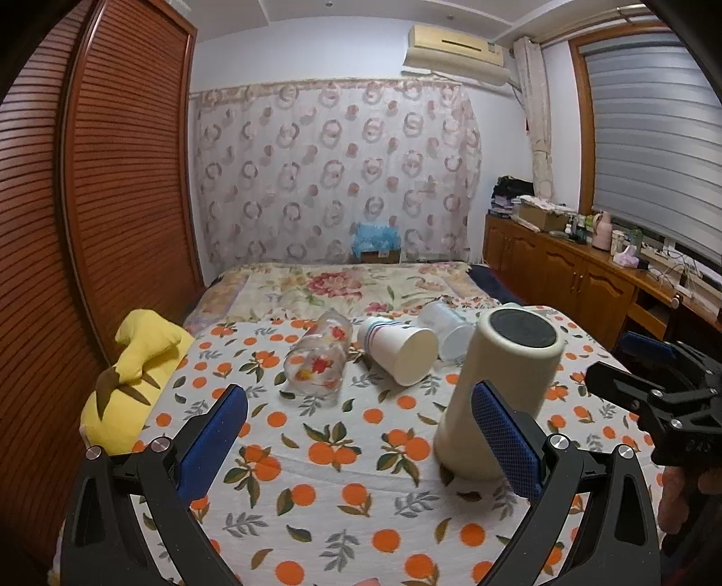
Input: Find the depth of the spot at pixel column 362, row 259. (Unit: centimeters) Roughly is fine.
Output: 204
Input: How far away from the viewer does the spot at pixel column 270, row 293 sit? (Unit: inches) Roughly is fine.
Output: 47
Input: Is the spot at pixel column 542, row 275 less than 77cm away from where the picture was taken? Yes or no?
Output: No.
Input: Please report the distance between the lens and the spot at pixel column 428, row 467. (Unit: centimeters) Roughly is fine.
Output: 21
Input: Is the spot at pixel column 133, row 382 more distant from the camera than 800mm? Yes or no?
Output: No.
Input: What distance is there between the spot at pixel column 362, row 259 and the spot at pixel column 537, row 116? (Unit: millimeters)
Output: 1927
